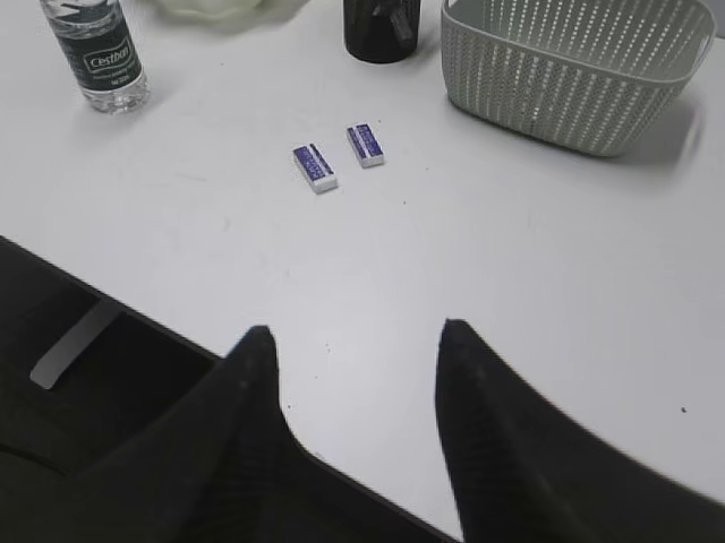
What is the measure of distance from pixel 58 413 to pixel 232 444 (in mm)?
1213

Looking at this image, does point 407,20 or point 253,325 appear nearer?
point 253,325

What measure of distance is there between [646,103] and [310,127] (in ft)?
0.89

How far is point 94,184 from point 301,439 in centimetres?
28.0

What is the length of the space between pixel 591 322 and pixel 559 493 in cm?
34.4

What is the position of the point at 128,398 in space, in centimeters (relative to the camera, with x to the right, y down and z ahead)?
(-47.3, 29.8, 112.3)

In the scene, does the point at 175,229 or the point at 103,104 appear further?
the point at 103,104

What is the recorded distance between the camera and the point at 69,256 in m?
0.42

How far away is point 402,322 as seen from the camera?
1.246 ft

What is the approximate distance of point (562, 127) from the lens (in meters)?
0.46

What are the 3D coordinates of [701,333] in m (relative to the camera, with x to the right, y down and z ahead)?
(0.225, 0.055, 0.374)

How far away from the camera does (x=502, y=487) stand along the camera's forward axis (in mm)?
77

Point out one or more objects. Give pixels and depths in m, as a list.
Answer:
- tabletop (544, 250): 0.417 m

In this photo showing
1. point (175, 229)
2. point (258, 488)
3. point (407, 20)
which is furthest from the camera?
point (407, 20)

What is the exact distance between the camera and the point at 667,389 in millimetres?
349

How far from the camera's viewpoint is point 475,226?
432 millimetres

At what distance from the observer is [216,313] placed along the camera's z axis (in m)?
0.39

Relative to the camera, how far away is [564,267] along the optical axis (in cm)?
40.7
